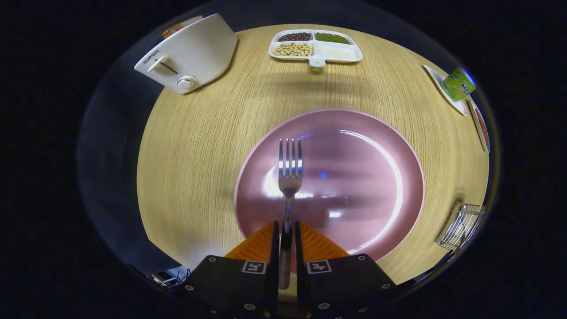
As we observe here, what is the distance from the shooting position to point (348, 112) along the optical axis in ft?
0.41

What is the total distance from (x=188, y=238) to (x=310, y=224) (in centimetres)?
22.4

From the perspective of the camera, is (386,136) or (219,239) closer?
(386,136)

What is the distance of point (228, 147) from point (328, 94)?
0.507ft

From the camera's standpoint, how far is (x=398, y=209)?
0.13 meters

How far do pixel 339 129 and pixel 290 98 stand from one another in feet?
0.27

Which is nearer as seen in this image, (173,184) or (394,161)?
(394,161)

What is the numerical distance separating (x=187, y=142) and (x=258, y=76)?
16.7 cm

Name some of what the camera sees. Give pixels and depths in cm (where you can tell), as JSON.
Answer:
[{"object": "wire cutlery holder", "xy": [460, 226]}, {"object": "big pink plate", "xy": [354, 177], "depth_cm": 14.4}, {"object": "white toaster", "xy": [190, 55]}, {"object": "fork", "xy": [290, 170], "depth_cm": 14.0}, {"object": "round wooden table", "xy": [212, 133], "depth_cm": 18.5}]

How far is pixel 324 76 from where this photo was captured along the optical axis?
16.8 centimetres

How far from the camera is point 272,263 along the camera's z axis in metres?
0.07

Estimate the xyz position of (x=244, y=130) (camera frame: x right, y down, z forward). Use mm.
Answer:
(-56, -51, 176)

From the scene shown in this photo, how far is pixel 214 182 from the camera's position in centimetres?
17.8

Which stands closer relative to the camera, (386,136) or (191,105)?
(386,136)

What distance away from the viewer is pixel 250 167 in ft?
0.46

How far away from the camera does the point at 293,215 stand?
152 mm

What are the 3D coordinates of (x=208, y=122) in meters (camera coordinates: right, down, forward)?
(-0.120, -0.075, 0.188)

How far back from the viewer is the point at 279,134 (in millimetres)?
140
